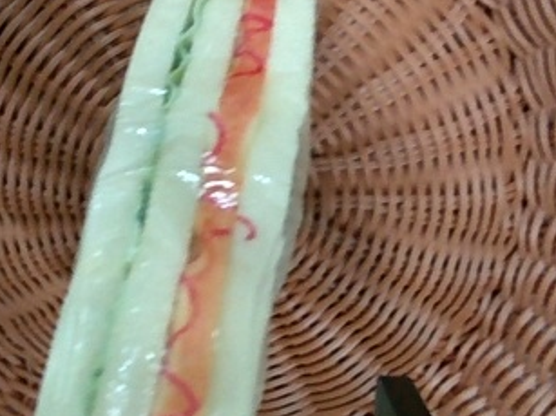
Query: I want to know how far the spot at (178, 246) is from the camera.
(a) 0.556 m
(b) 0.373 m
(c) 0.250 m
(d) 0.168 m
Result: d
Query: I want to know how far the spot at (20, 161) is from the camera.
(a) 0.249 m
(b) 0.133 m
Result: a
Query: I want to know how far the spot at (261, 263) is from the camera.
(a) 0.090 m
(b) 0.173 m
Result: b
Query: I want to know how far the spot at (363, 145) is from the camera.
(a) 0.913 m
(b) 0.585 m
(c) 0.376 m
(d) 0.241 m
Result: d
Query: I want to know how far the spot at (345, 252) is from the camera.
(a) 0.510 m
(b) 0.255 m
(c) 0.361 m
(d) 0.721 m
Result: b
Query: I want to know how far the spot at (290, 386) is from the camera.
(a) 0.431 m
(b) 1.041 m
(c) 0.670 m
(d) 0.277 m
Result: d
